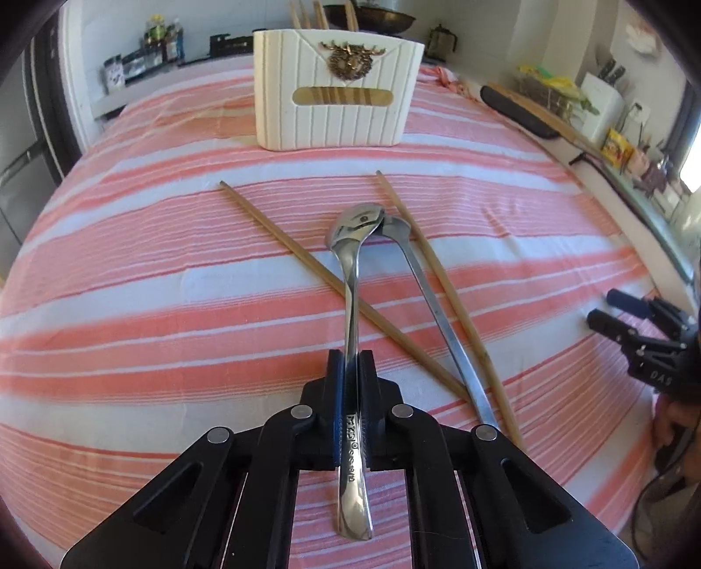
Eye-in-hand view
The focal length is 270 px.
20 cm — is the steel spoon at [352, 307] closer than that to the camera?
[1] Yes [2] No
[1] Yes
Need to know if the surface at [455, 224] is further from the camera than the white holder at [338, 127].
[1] Yes [2] No
[2] No
Give me the range from the camera to the striped cloth at [154, 245].
[1] 15.5 cm [2] 10.7 cm
[1] 15.5 cm
Which would the camera see as farther away: the surface at [552, 398] or the surface at [370, 376]?
[1] the surface at [552, 398] [2] the surface at [370, 376]
[1] the surface at [552, 398]
The surface at [539, 390] is how far from the camera?
[1] 12.6 cm [2] 6.2 cm [3] 3.1 cm [4] 25.4 cm
[1] 12.6 cm
Please determine how far apart the white holder at [338, 127] and the striped cloth at [154, 245] are.
[1] 43.0 cm [2] 19.8 cm
[2] 19.8 cm
Camera distance of the surface at [479, 104]?
[1] 50.9 cm [2] 94.2 cm [3] 174.4 cm [4] 323.0 cm
[1] 50.9 cm
Let me know how far beyond the surface at [177, 429] the surface at [199, 141] sits along the viewing direction.
[1] 22.7 cm [2] 14.4 cm [3] 35.8 cm
[2] 14.4 cm
